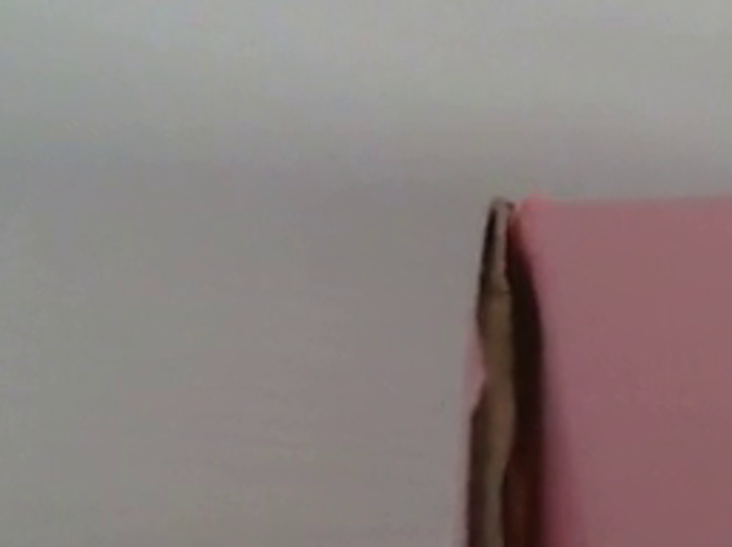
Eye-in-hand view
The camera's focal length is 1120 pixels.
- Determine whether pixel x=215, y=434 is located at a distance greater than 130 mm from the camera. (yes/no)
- Yes
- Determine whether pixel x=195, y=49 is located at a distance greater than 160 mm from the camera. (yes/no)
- Yes
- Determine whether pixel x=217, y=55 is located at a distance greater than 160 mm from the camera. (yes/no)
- Yes
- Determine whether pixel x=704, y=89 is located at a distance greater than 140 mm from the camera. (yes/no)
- Yes
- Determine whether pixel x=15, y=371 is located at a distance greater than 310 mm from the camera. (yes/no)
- No
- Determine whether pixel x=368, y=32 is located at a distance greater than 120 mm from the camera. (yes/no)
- Yes
